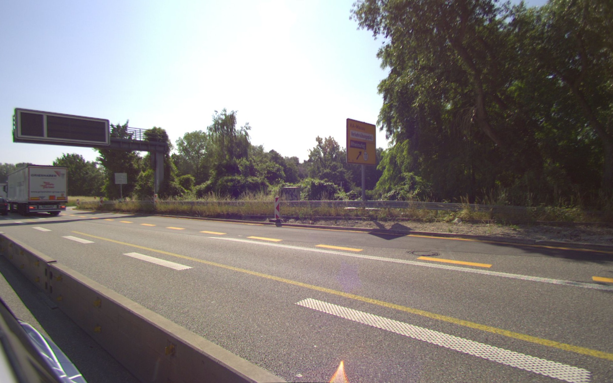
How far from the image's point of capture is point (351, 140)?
13936mm

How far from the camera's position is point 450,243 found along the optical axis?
29.1 feet

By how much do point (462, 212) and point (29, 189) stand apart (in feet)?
94.0

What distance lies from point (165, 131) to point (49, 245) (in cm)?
2131

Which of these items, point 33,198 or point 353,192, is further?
point 33,198

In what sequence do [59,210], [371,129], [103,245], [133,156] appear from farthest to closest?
[133,156] → [59,210] → [371,129] → [103,245]

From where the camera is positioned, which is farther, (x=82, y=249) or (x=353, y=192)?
(x=353, y=192)

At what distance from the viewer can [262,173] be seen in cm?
2989

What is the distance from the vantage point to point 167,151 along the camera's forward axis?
95.7 feet

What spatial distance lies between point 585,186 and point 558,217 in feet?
14.8

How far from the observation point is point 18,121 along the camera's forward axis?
21.1 meters

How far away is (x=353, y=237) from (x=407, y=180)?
12.6 m

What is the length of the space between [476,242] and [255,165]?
2245 centimetres

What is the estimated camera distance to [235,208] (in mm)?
18474

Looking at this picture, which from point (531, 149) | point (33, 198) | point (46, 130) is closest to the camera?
point (531, 149)

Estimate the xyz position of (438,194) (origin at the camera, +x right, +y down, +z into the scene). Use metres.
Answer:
(7.46, 0.20, 17.37)

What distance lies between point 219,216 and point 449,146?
50.0 feet

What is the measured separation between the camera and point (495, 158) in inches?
719

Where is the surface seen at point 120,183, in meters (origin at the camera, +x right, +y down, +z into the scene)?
(-17.07, -0.58, 30.03)

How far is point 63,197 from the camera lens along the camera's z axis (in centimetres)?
2532

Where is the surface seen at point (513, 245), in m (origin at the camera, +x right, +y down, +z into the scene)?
(5.49, 1.39, 8.26)

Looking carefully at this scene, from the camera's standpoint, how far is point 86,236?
12.4 m

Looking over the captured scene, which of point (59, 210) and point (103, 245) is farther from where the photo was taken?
point (59, 210)
